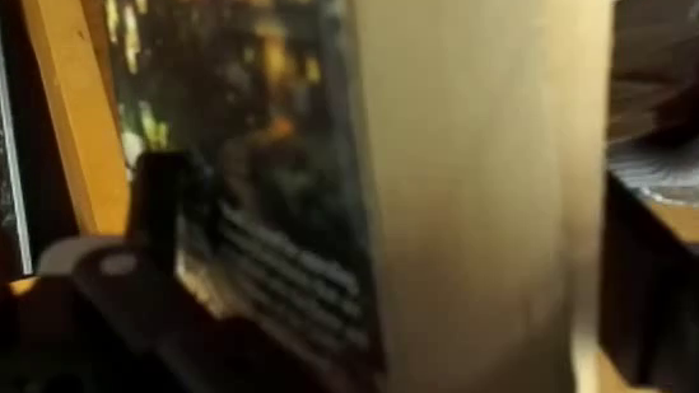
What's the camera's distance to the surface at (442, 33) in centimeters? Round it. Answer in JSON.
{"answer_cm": 10}
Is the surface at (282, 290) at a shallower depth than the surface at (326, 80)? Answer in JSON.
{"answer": false}
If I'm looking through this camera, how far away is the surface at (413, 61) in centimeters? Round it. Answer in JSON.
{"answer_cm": 10}
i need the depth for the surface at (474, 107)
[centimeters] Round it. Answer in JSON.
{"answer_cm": 10}
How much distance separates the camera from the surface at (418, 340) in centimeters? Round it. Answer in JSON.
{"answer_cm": 11}
